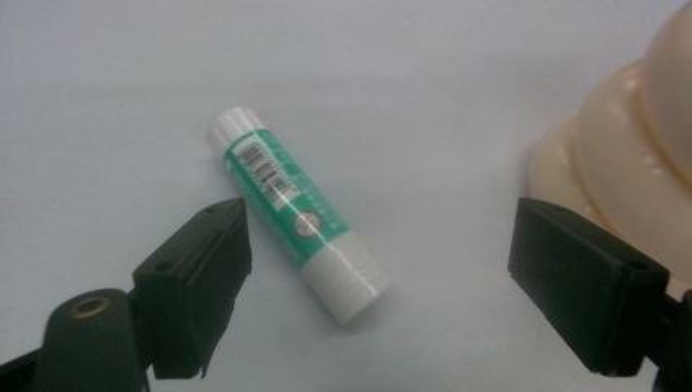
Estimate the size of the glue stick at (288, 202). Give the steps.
Real size: about 9.6 cm
Opposite edges: (220, 114), (368, 306)
Size in the image = sqrt((368 - 220)^2 + (306 - 114)^2) = 242 px
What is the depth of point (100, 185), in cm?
15.0
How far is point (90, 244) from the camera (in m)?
0.14
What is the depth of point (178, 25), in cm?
19.5
